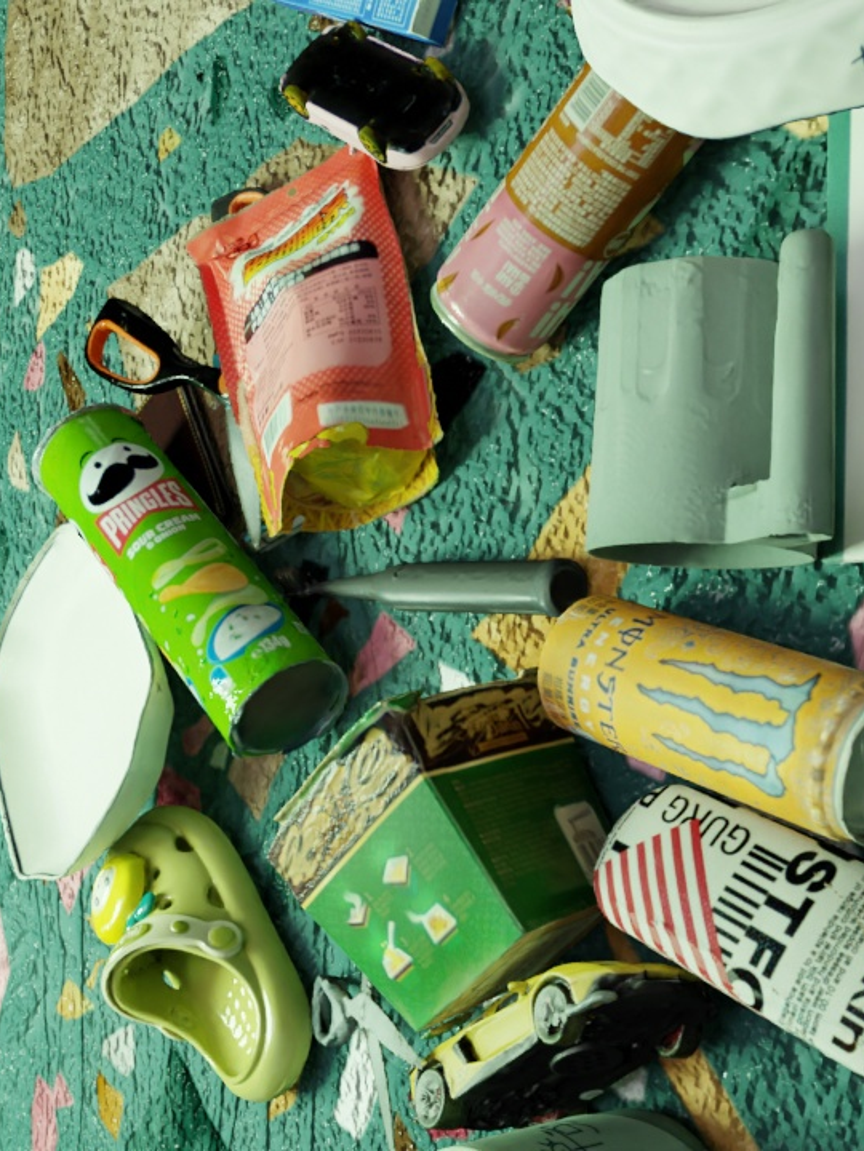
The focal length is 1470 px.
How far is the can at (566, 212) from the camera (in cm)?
61.9
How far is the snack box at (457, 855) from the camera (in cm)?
61.3
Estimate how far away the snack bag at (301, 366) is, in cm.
75.1
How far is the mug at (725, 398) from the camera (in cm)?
52.4
